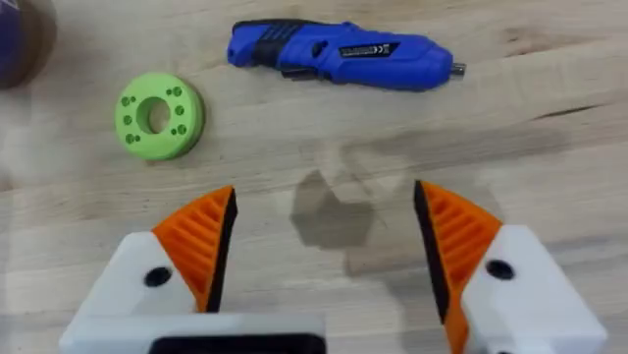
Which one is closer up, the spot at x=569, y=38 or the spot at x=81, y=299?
The spot at x=569, y=38.
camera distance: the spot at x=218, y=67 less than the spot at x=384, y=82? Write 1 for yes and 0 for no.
0
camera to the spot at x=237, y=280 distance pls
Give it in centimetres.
36.2cm.
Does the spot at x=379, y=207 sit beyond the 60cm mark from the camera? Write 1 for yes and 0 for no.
0
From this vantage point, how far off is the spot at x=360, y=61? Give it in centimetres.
30.6cm.
